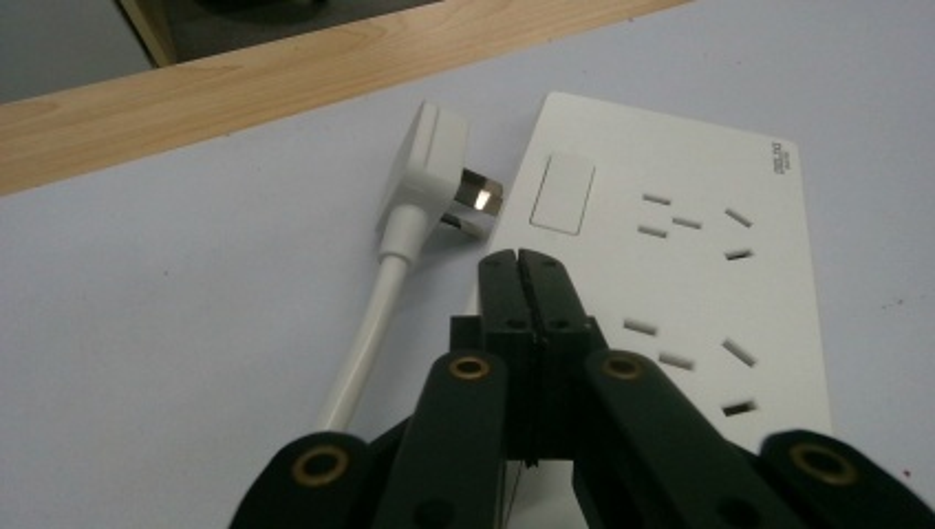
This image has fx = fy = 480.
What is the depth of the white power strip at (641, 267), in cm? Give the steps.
Actual span ≈ 8.5 cm
Opposite edges: (492, 236), (815, 304)
Apparent span = √((815 − 492)² + (304 − 236)²) = 330 px
Distance from the camera = focal length × actual span / apparent span = 480 × 8.5 / 330 = 12.4 cm
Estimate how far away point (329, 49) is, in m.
0.26
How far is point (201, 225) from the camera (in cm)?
16.3
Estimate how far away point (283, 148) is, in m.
0.18
